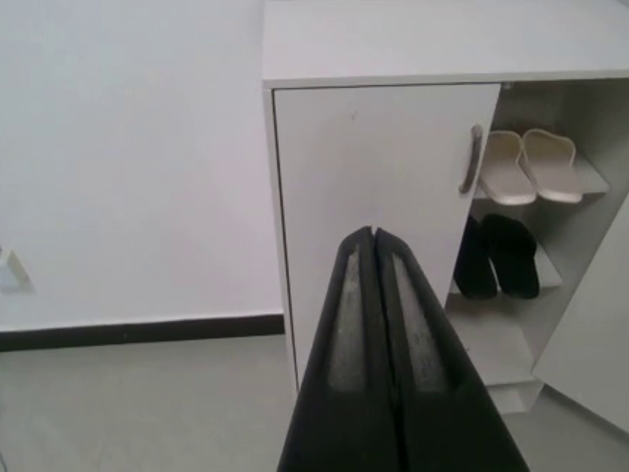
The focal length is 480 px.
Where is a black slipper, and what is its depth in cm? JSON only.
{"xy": [509, 242], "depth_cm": 104.6}
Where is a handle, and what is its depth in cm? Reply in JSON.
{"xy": [477, 128], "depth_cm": 61.5}
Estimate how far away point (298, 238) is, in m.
0.72
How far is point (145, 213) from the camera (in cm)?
105.2
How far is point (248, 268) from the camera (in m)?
1.20
